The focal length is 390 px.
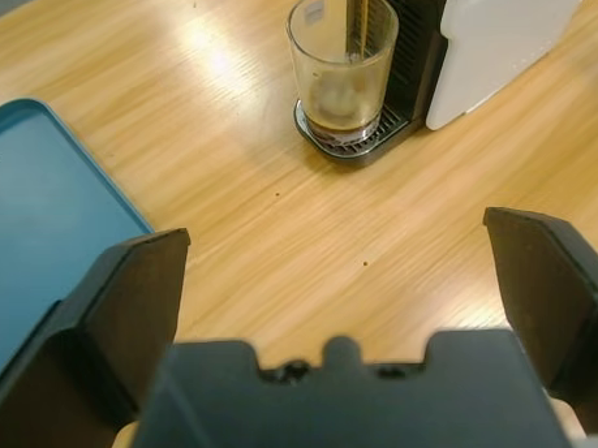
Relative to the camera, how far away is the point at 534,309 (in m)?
0.086

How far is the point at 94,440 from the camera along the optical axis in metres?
0.079

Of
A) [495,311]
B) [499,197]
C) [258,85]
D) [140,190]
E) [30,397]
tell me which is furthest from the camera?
[258,85]

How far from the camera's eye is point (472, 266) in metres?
0.293

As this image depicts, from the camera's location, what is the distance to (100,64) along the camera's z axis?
421 mm

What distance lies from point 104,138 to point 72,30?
0.157m

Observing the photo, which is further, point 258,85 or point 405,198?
point 258,85

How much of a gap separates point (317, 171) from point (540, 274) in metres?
0.269

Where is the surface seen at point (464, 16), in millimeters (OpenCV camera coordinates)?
(104, -130, 246)

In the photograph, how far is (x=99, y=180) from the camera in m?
0.356

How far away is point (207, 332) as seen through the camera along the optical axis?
289mm

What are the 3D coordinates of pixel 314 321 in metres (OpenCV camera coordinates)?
(0.012, 0.073, 0.286)

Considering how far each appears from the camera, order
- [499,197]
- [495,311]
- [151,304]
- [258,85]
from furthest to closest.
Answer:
1. [258,85]
2. [499,197]
3. [495,311]
4. [151,304]

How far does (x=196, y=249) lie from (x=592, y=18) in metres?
0.470

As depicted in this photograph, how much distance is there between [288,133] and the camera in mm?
366

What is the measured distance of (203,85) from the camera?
39.9 centimetres

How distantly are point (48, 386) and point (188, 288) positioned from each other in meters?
0.241

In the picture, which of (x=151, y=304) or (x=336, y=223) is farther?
(x=336, y=223)

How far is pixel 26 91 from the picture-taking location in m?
0.412

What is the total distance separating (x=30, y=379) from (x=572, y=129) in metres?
0.420

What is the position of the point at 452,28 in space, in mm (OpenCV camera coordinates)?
(98, -124, 250)

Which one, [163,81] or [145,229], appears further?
[163,81]

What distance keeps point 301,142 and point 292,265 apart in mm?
119
